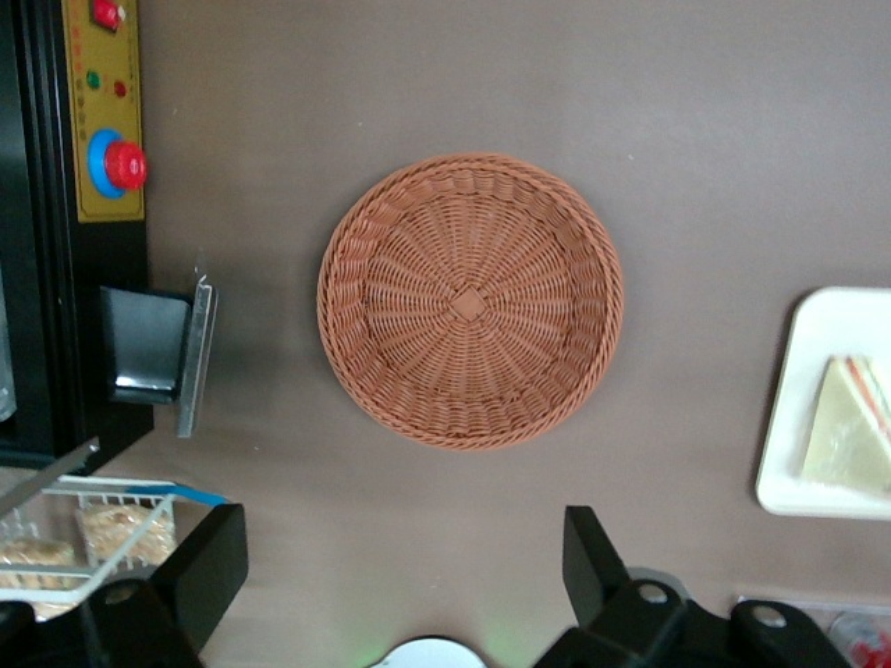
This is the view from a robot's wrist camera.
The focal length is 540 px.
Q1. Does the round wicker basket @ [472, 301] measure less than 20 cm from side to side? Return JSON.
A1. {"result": false}

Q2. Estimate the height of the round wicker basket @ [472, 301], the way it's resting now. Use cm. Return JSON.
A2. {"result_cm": 5.9}

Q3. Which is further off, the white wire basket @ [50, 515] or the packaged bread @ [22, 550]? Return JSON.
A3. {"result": "white wire basket"}

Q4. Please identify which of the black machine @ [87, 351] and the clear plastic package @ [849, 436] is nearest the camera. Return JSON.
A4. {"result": "black machine"}

